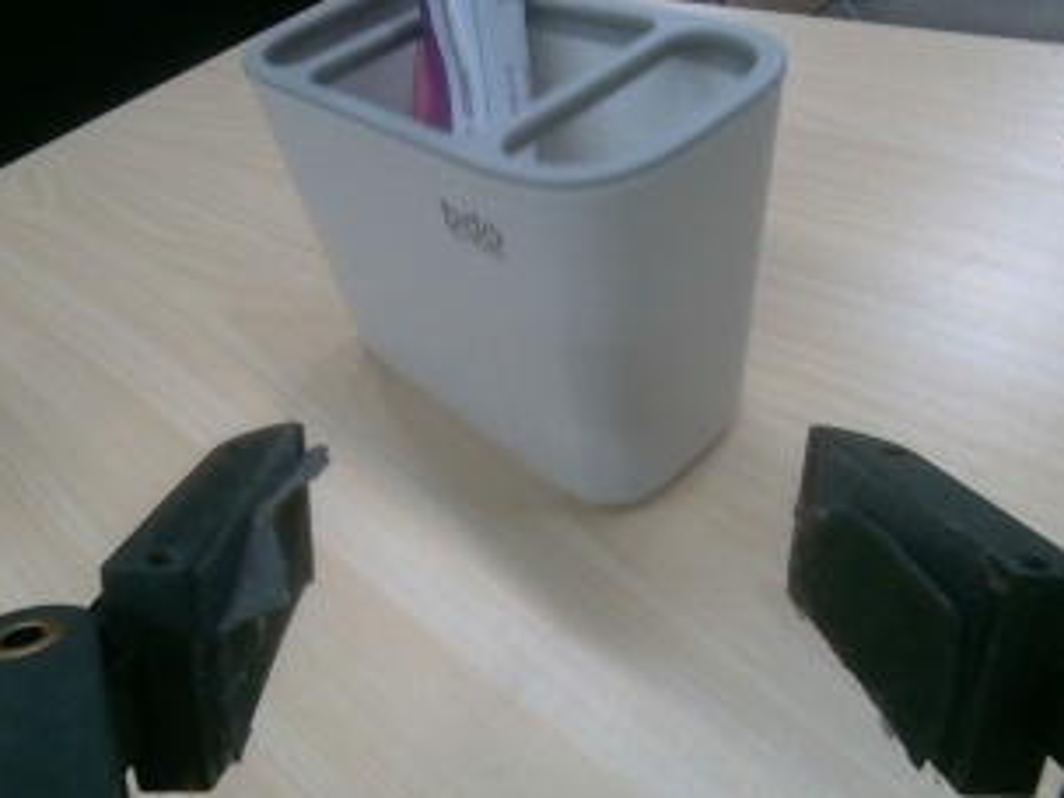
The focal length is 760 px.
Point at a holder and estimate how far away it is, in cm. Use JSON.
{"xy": [547, 264], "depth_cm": 16.6}
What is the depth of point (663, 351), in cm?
18.6
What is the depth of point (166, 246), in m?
0.377
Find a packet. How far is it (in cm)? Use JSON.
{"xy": [474, 54], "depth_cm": 20.4}
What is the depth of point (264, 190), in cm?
39.7
